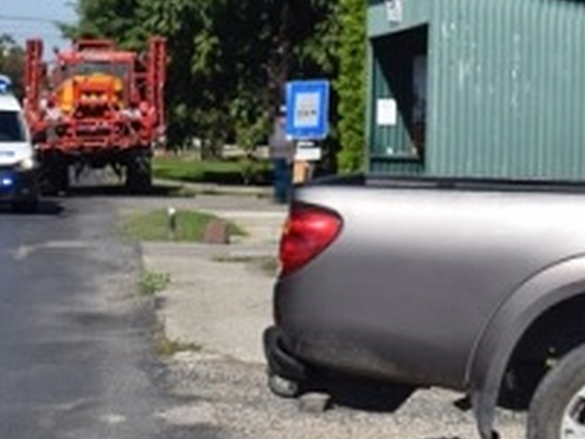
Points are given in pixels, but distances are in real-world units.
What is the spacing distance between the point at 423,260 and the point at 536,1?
40.0 feet

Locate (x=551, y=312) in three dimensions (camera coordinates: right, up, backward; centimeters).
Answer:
(117, -42, -1061)

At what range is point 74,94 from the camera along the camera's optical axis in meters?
46.9

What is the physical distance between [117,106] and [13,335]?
91.8ft

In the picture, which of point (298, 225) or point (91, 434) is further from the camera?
point (91, 434)

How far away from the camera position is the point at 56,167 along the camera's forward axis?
4804 cm

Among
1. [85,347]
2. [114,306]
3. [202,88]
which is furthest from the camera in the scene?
[202,88]

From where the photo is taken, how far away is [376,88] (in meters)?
27.5

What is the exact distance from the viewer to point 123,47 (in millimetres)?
53065

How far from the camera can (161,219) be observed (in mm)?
36654

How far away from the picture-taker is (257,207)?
4166 centimetres

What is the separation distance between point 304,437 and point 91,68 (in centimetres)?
3458

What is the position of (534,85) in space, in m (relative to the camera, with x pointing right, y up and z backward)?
(2.30, 1.28, -22.40)

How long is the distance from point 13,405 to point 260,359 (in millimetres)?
2909

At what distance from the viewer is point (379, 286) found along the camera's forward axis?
10.4m

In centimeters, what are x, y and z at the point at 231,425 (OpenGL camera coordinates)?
(-38, -128, -1431)

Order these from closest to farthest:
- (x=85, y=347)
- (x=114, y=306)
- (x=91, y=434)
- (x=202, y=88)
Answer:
(x=91, y=434) < (x=85, y=347) < (x=114, y=306) < (x=202, y=88)

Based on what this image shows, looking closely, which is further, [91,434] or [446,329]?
[91,434]

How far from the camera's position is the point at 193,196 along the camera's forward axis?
4855 centimetres

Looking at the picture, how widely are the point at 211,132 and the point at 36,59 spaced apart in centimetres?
1610

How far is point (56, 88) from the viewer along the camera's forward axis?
1872 inches

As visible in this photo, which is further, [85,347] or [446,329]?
[85,347]

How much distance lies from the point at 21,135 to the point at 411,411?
1000 inches
